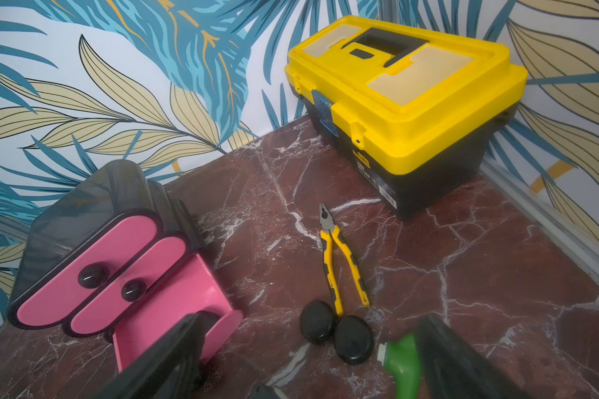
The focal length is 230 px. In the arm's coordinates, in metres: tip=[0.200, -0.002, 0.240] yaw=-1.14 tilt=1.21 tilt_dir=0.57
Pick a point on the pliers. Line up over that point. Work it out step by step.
Pliers: at (329, 230)
Going straight down, the gripper lands at: (377, 379)
Error right in the image ≈ -0.040 m
Error up in the image ≈ 0.183 m
Image right, in the arm's axes = (cos(yaw), sin(yaw)) = (cos(-1.14), sin(-1.14)) = (0.418, -0.909)
Image up, in the arm's axes = (-sin(yaw), cos(yaw)) = (0.909, 0.418)
Move = error right * image right + error up * image up = -0.040 * (0.418, -0.909) + 0.183 * (0.909, 0.418) = (0.150, 0.113) m
New position = tip + move = (0.200, -0.002) + (0.150, 0.113) = (0.350, 0.111) m
Distance to move = sqrt(0.150^2 + 0.113^2) = 0.188 m
Already lined up (within 0.02 m)? 0.188 >= 0.02, so no
